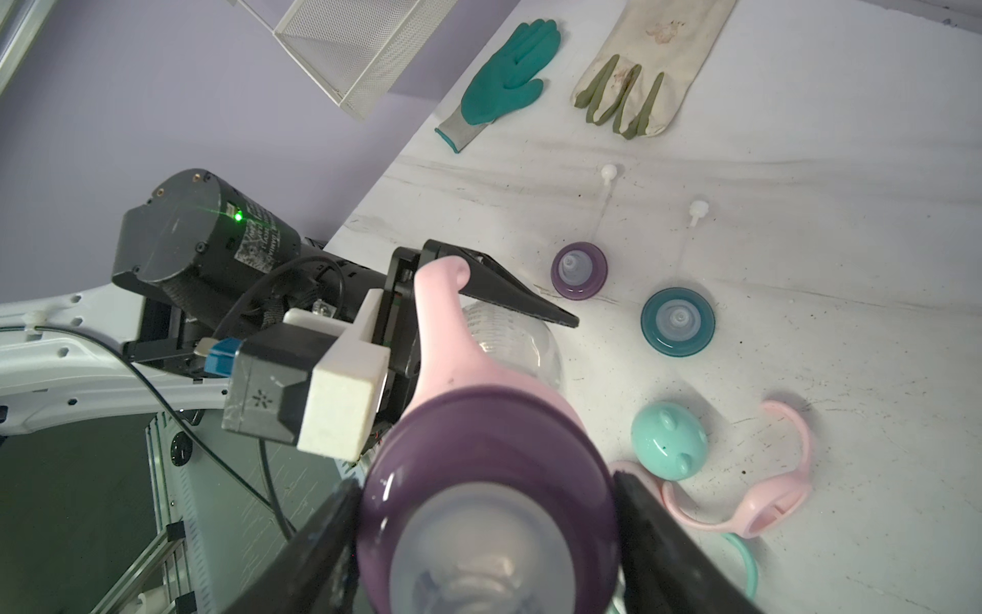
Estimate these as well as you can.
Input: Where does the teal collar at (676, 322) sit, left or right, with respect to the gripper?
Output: right
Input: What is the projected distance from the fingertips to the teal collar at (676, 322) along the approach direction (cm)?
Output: 24.0cm
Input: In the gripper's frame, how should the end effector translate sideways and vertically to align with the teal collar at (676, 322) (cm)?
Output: 19.1cm to the right and 8.5cm down
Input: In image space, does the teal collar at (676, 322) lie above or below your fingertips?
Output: above
